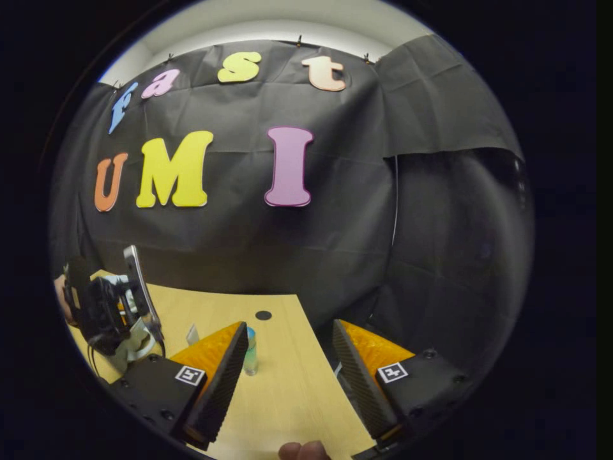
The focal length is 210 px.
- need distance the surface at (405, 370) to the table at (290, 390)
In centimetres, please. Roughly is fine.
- about 43cm
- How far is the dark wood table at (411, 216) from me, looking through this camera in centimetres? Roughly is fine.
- No dark wood table in view, so I can't say.
